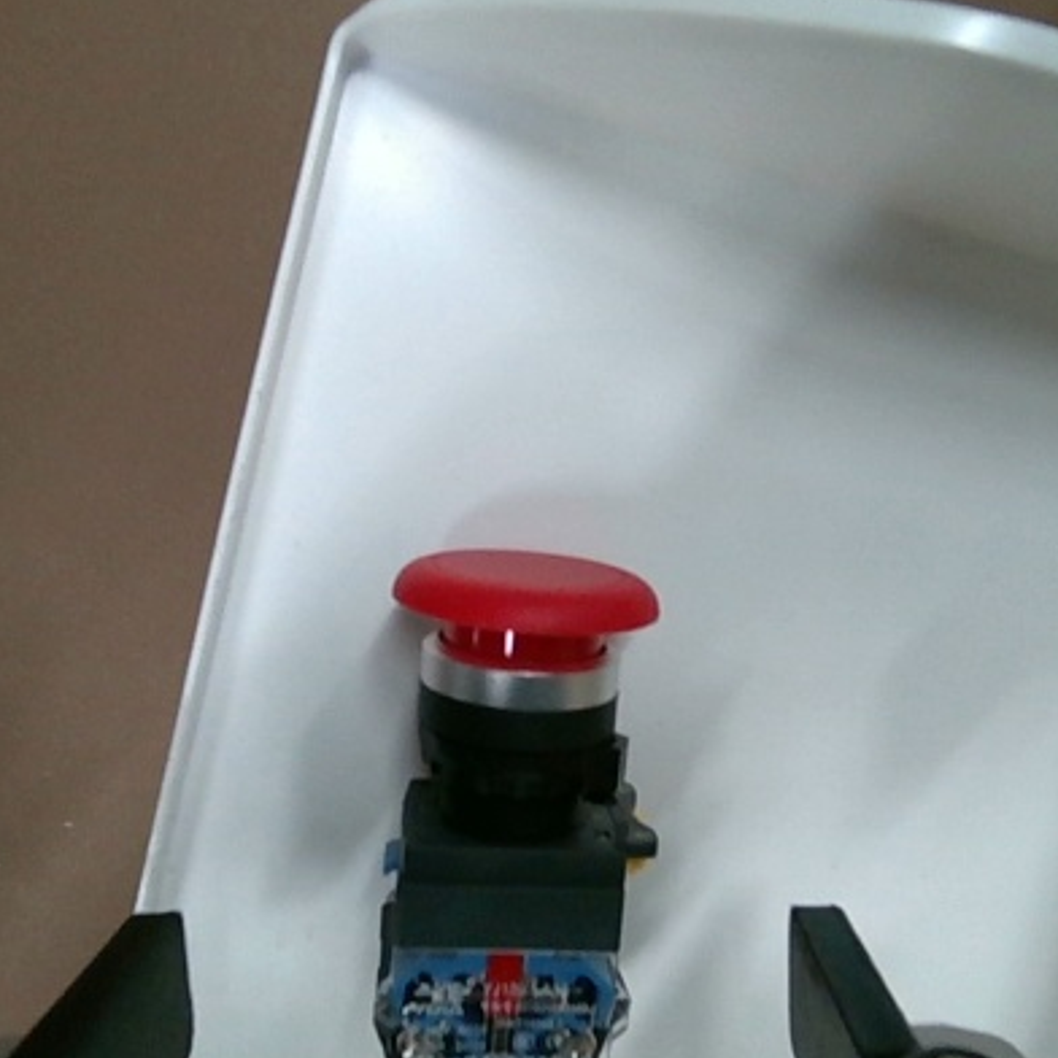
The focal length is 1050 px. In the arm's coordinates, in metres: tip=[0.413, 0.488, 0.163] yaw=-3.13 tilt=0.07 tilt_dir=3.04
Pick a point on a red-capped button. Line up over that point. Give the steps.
Red-capped button: at (516, 819)
Spot straight below the gripper: (488, 929)
Error right in the image ≈ 0.004 m
Error up in the image ≈ 0.023 m
Image right, in the arm's axes = (cos(yaw), sin(yaw)) = (cos(-3.13), sin(-3.13)) = (-1.000, -0.012)
Image up, in the arm's axes = (-sin(yaw), cos(yaw)) = (0.012, -1.000)
Move = error right * image right + error up * image up = 0.004 * (-1.000, -0.012) + 0.023 * (0.012, -1.000) = (-0.004, -0.023) m
Goal = tip + move = (0.413, 0.488) + (-0.004, -0.023) = (0.409, 0.465) m
Length of the move = sqrt((-0.004)^2 + (-0.023)^2) = 0.023 m
Lined up to begin with (within 0.02 m)? 0.023 >= 0.02, so no
